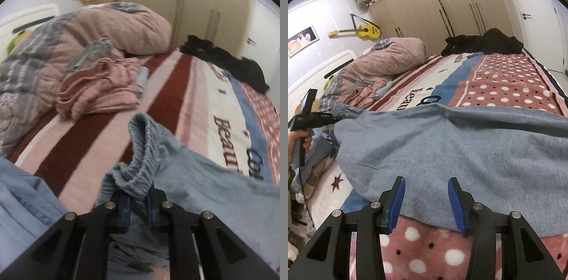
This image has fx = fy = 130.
Estimate how far the spot at pixel 249,126 lies from the folded pink garment at 100,90 in the physical scene. Report lengths in inches. roughly 16.9 inches
I'd like to know how much farther the spot at pixel 169,52 is than the spot at pixel 203,82 from where the camera is. Report lengths in inches. It's 10.0 inches farther away.
Determine whether the folded pink garment at 100,90 is positioned at a distance of less than 20 inches from the camera. Return a boolean. True
